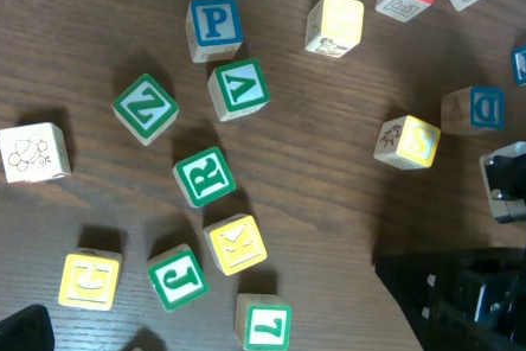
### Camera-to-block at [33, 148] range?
0.218 metres

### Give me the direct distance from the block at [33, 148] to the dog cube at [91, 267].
0.075 metres

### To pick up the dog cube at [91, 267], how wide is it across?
0.030 metres

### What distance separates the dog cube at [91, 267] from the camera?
0.224 metres

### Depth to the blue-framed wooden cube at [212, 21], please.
0.243 metres

